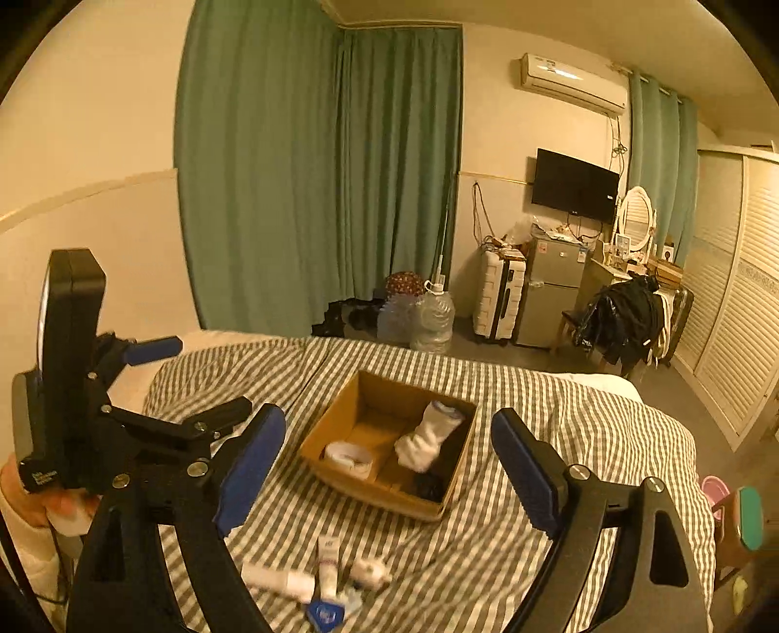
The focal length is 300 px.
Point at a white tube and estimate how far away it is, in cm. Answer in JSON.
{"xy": [328, 544], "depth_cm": 35.5}
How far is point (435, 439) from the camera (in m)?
0.453
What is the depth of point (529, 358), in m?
1.920
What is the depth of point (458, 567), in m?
0.285
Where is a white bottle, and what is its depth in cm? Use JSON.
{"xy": [434, 319], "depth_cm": 181.5}
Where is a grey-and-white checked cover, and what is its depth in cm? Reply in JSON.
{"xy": [463, 572], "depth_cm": 27.5}
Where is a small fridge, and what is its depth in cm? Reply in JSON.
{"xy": [555, 262], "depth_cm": 174.5}
